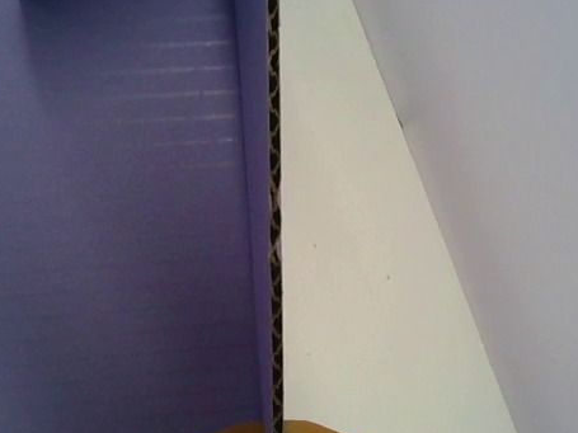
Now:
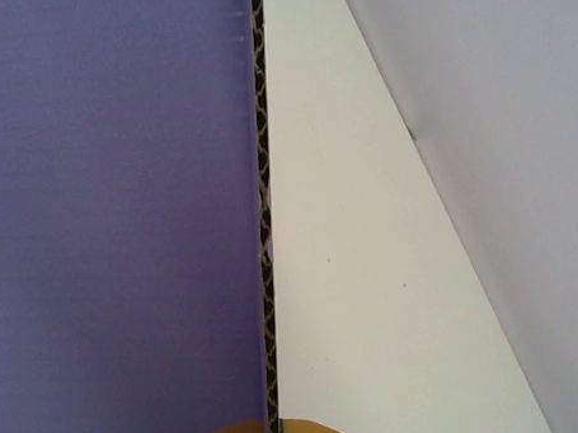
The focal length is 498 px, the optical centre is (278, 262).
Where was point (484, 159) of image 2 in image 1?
[470, 151]
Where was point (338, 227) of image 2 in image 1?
[325, 213]
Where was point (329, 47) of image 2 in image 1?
[323, 19]
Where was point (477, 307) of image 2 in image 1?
[453, 303]
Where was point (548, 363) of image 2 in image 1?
[516, 362]
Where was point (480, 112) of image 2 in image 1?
[471, 102]
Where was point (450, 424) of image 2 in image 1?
[424, 422]
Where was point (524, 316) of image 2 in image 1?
[497, 314]
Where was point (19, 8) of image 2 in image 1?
out of view
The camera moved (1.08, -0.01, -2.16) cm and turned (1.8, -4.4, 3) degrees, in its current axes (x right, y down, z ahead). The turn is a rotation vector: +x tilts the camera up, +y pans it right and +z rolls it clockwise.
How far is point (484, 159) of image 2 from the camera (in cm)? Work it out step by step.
Same point in image 1: (470, 151)
Lens distortion: small
Corrected for the turn = (470, 151) rotated by (-1.8, 4.4, -3) degrees = (508, 153)
Parallax in x = 508 - 484 = 24 px
Pixels from centre = 508 - 278 = 230 px
Depth = (focal length × move right - pixels from centre × move ahead) / parallax = (498 × 1.08 - 230 × (-2.16)) / 24 = (537.84 - (-496.8)) / 24 = 1034.64 / 24 = 43.1 cm
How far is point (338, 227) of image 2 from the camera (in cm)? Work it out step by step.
Same point in image 1: (325, 213)
Lens distortion: small
Corrected for the turn = (325, 213) rotated by (-1.8, 4.4, -3) degrees = (361, 225)
Parallax in x = 361 - 338 = 23 px
Pixels from centre = 361 - 278 = 83 px
Depth = (focal length × move right - pixels from centre × move ahead) / parallax = (498 × 1.08 - 83 × (-2.16)) / 23 = (537.84 - (-179.28)) / 23 = 717.12 / 23 = 31.2 cm
